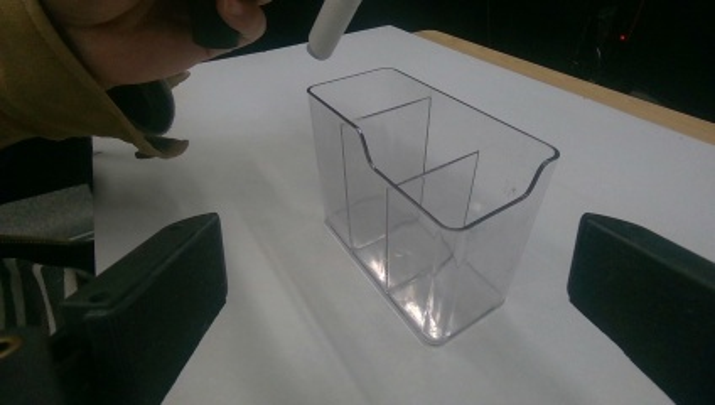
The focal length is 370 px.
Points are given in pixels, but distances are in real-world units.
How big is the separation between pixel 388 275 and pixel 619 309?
133 millimetres

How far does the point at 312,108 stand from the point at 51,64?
150mm

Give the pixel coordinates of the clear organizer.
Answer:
[439,169]

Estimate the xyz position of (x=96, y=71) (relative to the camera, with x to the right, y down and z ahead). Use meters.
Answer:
(-0.157, -0.079, 0.220)

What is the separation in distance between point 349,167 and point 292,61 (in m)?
0.424

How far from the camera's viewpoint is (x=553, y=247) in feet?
0.817

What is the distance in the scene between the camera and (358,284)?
229mm

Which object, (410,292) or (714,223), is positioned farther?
(714,223)

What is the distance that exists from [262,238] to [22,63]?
0.168 m

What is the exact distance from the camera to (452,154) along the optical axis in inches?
8.27

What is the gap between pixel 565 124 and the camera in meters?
0.383

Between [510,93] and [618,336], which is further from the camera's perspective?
[510,93]

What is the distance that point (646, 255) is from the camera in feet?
0.233

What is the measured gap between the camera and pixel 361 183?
189mm

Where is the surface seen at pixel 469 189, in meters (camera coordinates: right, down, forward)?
(0.062, -0.007, 0.202)

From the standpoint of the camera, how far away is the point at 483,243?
153 millimetres

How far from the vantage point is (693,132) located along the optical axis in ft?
1.291

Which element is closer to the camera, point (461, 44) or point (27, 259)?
point (27, 259)
